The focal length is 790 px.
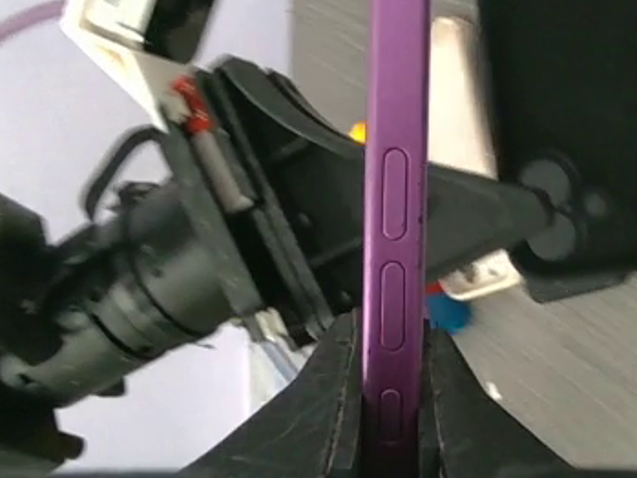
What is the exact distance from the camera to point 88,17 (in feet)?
0.925

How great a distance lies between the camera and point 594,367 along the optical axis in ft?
1.221

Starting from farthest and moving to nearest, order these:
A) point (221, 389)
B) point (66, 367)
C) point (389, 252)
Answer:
point (221, 389)
point (66, 367)
point (389, 252)

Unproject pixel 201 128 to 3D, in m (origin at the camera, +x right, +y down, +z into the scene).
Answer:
(-0.038, -0.037, 0.268)

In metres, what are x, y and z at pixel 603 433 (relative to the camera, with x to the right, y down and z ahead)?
(0.140, 0.095, 0.371)

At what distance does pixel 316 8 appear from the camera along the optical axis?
603 millimetres

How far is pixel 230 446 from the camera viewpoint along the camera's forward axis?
89 millimetres

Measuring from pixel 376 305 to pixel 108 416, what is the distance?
782mm

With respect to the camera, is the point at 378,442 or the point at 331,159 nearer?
the point at 378,442

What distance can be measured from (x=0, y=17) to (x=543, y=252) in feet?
1.735

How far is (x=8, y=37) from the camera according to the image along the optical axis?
653 millimetres

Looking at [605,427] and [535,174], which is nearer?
[535,174]

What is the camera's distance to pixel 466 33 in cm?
42.2

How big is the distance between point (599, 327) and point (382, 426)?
0.962 ft

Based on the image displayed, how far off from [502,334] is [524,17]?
0.222 metres

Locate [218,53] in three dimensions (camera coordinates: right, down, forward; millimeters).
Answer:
(-87, -166, 725)

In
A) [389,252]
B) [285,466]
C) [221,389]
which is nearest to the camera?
[285,466]

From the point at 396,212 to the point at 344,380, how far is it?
25mm

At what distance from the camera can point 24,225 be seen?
28.5cm

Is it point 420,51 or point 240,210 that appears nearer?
point 420,51

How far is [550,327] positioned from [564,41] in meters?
0.184

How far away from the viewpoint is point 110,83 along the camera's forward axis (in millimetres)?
699

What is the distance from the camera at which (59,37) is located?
26.35 inches
